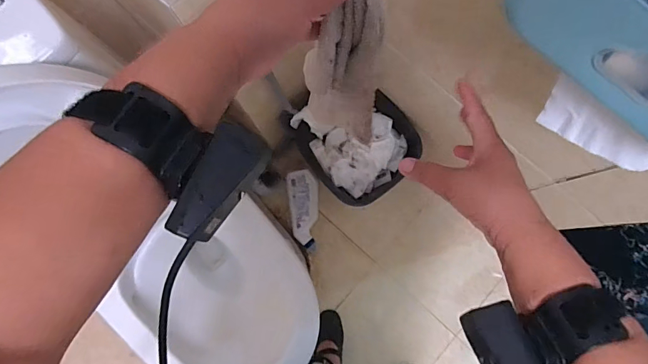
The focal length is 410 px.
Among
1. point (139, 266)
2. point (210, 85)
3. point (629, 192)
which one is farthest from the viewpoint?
point (139, 266)

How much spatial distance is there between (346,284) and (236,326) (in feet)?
1.328

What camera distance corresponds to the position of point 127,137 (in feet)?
0.713

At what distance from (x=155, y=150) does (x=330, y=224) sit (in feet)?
3.330

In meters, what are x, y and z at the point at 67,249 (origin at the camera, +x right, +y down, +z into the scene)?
(-0.120, 0.031, 0.197)

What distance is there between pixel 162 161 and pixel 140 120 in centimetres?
2.6

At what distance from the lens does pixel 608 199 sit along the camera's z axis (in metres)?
0.627

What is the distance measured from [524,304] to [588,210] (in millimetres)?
494

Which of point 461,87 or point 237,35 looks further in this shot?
point 461,87

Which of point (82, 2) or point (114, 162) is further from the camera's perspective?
point (82, 2)

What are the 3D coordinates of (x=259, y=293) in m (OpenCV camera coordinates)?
(-0.136, 0.235, 0.892)

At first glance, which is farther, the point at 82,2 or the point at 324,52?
the point at 82,2

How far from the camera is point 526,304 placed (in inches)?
11.22

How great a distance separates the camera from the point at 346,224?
1.219m

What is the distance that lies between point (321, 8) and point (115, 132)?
153 millimetres

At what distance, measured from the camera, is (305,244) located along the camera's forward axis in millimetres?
1213

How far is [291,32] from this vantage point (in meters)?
0.270

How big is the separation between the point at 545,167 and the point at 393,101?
37.8cm

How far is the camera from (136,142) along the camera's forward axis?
0.716 feet

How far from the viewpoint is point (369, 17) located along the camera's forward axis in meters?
0.314

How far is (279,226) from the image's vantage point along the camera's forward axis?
4.034ft

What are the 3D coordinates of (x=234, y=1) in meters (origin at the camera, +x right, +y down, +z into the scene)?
(-0.055, -0.112, 0.250)

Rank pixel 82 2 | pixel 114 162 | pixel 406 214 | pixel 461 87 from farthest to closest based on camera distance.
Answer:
pixel 406 214, pixel 82 2, pixel 461 87, pixel 114 162
